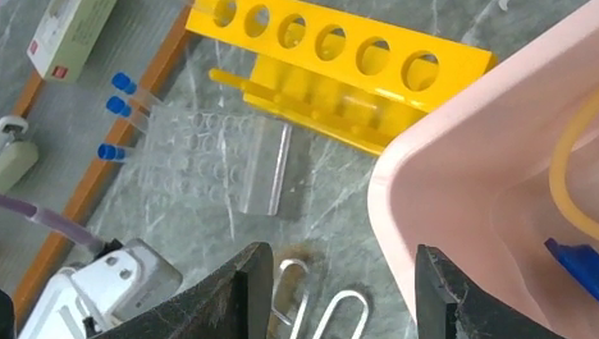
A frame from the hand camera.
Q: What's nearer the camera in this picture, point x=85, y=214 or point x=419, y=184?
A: point x=419, y=184
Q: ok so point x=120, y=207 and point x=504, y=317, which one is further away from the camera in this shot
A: point x=120, y=207
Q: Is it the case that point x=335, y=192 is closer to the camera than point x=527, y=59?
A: no
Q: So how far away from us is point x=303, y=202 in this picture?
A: about 17.3 inches
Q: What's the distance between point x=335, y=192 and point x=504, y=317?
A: about 13.1 inches
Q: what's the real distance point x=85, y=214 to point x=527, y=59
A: about 20.5 inches
